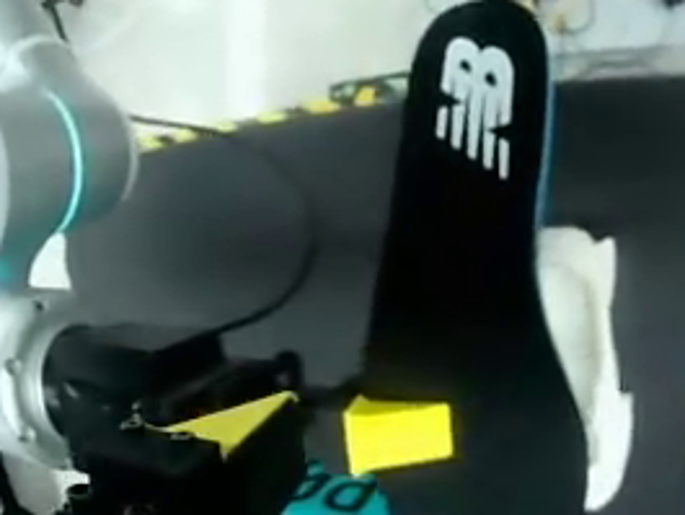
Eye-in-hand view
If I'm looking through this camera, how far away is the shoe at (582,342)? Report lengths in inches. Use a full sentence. The shoe at (582,342) has a depth from the camera of 16.2 in.
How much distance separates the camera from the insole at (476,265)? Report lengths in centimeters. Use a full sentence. From the viewpoint of this photo, the insole at (476,265) is 19.2 cm away.
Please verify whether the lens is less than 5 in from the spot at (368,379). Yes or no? no
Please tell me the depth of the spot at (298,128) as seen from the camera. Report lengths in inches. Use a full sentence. The distance between the lens and the spot at (298,128) is 24.1 in.
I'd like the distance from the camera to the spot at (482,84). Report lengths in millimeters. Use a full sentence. Seen from the camera, the spot at (482,84) lies at a depth of 199 mm.
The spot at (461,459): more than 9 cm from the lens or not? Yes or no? yes
